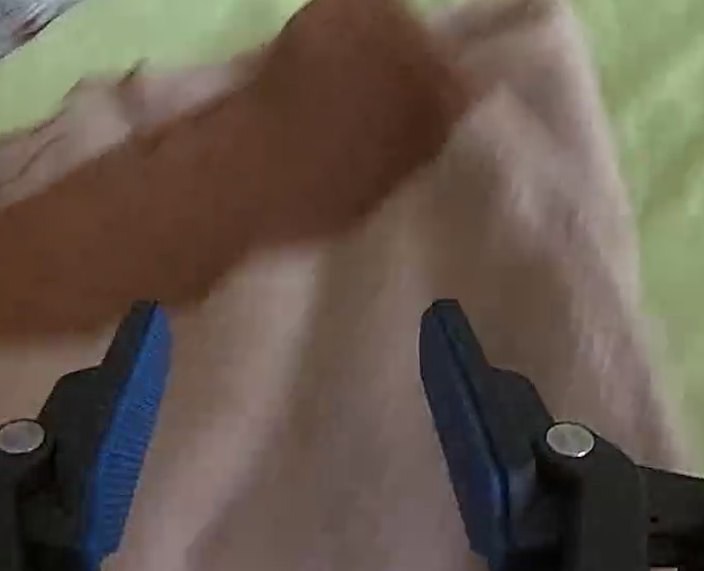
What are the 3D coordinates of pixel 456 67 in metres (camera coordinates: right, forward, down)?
(0.034, 0.196, -0.068)

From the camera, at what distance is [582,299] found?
0.160 meters

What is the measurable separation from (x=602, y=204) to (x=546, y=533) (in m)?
0.114

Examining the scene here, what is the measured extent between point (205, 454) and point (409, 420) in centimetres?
6.9

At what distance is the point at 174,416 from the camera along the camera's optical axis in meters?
0.212

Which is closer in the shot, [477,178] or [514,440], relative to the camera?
[514,440]

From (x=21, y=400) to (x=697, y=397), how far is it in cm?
24.0

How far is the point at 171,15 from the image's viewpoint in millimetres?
323

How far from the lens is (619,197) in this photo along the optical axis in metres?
0.170

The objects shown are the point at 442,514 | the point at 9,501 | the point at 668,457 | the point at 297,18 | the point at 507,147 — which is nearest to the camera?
the point at 9,501

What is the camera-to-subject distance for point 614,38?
194 mm

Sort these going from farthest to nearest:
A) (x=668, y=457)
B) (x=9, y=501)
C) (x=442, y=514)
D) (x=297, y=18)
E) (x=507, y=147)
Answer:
(x=297, y=18) → (x=507, y=147) → (x=442, y=514) → (x=668, y=457) → (x=9, y=501)

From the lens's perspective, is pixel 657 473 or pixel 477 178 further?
pixel 477 178

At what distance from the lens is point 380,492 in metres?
0.170

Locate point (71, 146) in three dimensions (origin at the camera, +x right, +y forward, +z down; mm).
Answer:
(-133, 282, -63)

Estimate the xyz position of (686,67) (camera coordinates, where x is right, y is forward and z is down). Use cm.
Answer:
(10.7, 17.6, -6.2)

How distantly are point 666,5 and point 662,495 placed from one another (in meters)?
0.171

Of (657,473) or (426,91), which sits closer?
(657,473)

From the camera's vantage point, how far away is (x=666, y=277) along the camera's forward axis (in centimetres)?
16.2

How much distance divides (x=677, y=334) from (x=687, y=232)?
2.9cm

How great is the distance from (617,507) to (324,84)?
183 mm

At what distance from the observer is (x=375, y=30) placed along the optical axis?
0.684 feet

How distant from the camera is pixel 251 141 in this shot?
237 millimetres
